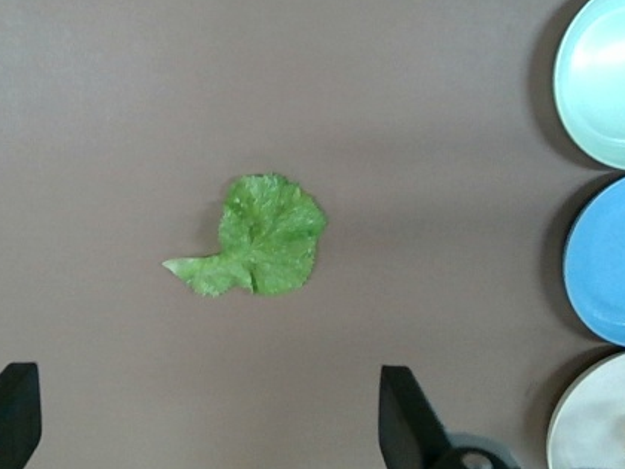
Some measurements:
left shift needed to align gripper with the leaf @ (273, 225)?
No
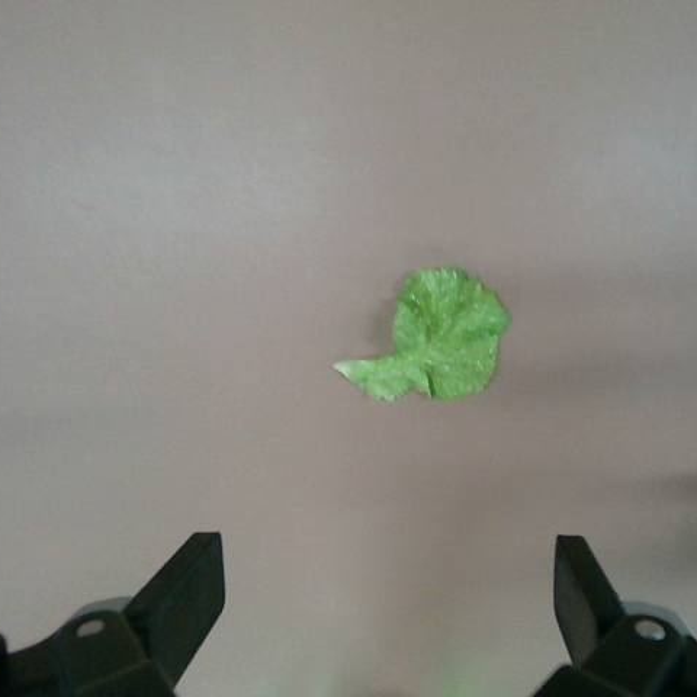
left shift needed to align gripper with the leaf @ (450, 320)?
No
